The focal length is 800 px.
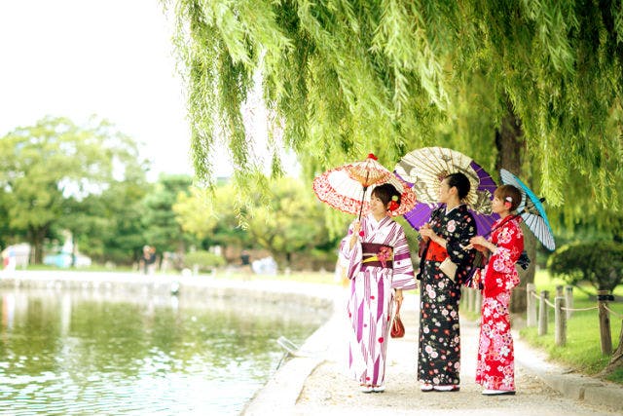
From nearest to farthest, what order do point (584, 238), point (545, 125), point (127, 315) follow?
point (545, 125)
point (127, 315)
point (584, 238)

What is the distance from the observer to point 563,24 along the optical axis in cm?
462

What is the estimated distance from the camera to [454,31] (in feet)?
17.2

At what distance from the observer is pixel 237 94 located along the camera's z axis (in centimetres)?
615

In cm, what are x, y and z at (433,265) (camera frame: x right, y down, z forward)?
(93, 43, 604)

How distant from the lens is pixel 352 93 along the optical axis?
16.0 feet

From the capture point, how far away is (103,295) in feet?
85.1

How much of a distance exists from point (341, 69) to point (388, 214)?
1.72 m

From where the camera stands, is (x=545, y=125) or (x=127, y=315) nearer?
(x=545, y=125)

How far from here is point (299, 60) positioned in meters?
5.83

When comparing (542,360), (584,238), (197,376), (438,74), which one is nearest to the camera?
(438,74)

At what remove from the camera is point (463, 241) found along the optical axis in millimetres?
6016

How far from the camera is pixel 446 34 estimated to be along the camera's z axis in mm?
4621

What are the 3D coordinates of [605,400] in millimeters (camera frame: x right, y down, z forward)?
(2155, 1411, 5840)

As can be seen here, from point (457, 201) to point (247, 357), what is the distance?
675cm

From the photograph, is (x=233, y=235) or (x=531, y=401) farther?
(x=233, y=235)

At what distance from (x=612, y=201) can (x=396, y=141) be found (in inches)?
70.8

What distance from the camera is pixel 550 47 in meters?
4.56

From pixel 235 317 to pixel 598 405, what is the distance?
13.7m

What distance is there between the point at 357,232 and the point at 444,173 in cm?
87

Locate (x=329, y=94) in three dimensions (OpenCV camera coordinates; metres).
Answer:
(0.13, -0.81, 5.68)

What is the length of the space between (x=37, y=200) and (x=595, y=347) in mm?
35584

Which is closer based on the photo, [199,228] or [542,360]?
[542,360]
